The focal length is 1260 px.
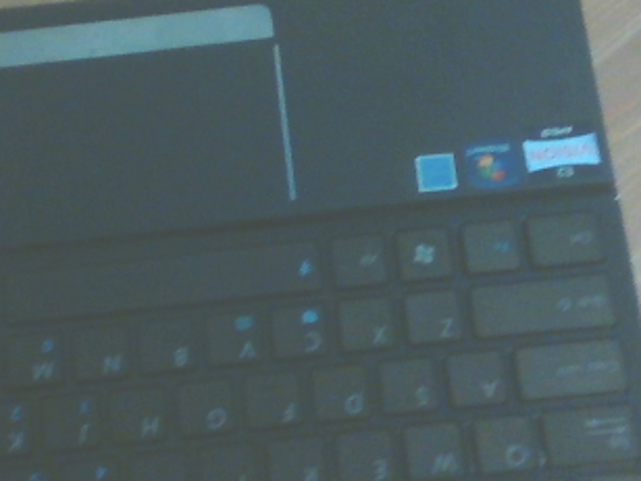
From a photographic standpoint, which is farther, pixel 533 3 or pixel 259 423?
pixel 533 3

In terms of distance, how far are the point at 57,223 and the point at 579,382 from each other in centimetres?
14.4

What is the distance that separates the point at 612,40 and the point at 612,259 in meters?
0.073

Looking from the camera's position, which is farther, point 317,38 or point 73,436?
point 317,38

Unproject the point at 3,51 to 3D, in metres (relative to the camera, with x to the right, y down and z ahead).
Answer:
(-0.091, -0.054, 0.353)

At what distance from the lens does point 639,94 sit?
0.378 metres

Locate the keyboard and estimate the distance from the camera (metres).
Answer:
(98,423), 0.327 metres

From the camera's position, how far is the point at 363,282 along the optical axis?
0.340m

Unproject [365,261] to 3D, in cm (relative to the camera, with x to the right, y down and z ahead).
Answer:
(1.2, 0.6, 34.1)

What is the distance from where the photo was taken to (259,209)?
0.343 meters

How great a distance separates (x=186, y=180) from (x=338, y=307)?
54 millimetres

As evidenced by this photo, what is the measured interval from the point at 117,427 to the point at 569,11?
0.173 meters

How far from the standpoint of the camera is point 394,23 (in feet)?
1.185

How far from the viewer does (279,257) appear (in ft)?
1.116

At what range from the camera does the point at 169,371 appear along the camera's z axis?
33.1 cm

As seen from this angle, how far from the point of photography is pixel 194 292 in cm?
33.7

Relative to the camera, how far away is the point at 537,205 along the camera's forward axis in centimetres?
34.9
